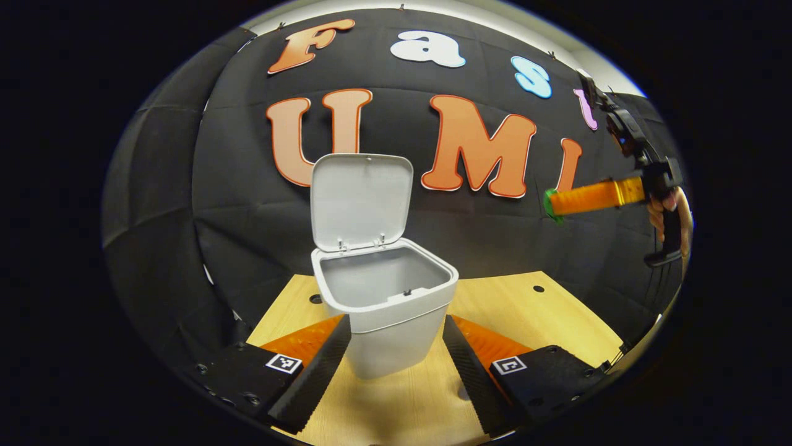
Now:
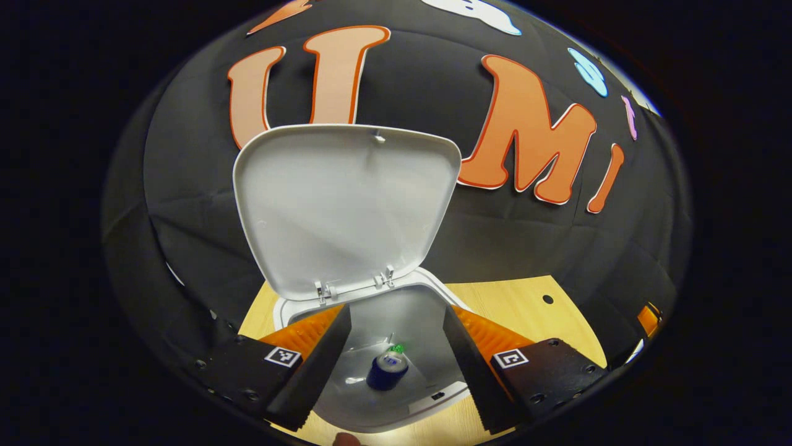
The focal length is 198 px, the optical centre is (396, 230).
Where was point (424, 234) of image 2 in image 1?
[401, 212]
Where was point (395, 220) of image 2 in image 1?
[382, 201]
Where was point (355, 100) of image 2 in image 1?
[357, 139]
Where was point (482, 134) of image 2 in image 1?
[437, 152]
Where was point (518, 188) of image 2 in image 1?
[474, 188]
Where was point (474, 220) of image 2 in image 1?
[447, 215]
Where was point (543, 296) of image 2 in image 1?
[535, 287]
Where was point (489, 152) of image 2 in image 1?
[444, 164]
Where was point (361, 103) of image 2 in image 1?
[361, 141]
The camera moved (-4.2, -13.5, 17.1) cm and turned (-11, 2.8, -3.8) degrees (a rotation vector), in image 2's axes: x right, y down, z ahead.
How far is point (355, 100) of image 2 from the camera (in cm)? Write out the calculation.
Same point in image 1: (357, 139)
Lens distortion: too large to triangulate
Depth ≈ 23.1 cm
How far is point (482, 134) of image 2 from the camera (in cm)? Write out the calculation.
Same point in image 1: (437, 152)
Lens distortion: too large to triangulate
Depth ≈ 28.5 cm
